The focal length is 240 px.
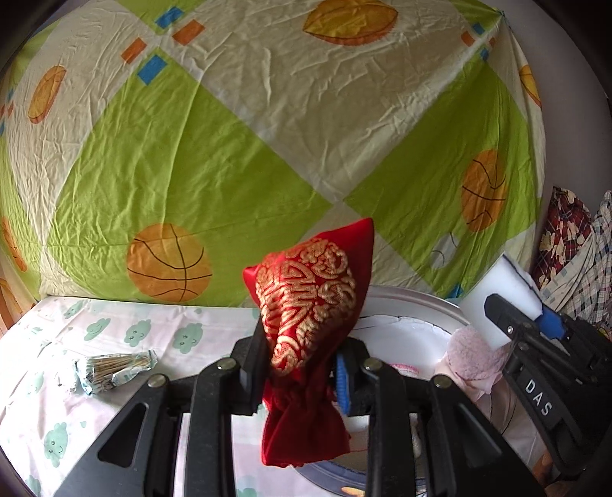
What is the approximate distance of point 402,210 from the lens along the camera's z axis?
13.21 inches

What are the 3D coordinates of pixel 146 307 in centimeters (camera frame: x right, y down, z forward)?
(-27.2, 8.2, 34.7)

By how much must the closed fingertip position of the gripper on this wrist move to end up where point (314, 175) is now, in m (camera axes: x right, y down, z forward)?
(0.019, -0.143, 0.152)

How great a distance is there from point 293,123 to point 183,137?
13.7 centimetres

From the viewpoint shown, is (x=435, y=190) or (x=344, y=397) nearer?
(x=344, y=397)

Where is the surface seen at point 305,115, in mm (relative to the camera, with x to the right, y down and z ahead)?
(8, -178, 246)

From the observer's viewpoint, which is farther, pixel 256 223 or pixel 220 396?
pixel 256 223

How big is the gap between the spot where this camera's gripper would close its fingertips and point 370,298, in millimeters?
219

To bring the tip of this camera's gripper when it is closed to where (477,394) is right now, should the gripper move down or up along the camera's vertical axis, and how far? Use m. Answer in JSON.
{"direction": "down", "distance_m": 0.105}

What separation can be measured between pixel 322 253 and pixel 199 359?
0.815 feet

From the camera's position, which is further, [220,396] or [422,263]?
[422,263]

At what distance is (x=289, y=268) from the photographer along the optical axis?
10.2 cm

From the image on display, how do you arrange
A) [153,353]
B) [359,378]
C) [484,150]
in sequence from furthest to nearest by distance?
[484,150] > [153,353] > [359,378]

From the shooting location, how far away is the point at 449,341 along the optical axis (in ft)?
0.73

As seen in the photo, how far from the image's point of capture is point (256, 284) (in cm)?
11.3

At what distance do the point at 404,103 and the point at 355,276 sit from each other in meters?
0.30

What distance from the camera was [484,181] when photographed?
1.016ft

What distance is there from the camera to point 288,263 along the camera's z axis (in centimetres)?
10.5

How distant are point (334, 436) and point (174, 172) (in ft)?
1.01

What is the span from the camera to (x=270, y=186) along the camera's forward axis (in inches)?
11.03

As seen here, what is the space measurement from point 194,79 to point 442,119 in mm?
360

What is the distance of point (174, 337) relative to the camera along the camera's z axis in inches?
11.61

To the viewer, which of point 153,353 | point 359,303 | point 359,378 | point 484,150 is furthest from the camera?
point 484,150

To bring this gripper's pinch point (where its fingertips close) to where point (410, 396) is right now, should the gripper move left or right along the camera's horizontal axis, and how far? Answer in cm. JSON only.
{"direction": "right", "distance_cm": 4.0}

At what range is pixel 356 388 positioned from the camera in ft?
0.23

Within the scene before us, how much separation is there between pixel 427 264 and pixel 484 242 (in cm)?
14.9

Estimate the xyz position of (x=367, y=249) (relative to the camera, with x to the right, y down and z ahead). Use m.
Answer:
(0.033, -0.006, 0.110)
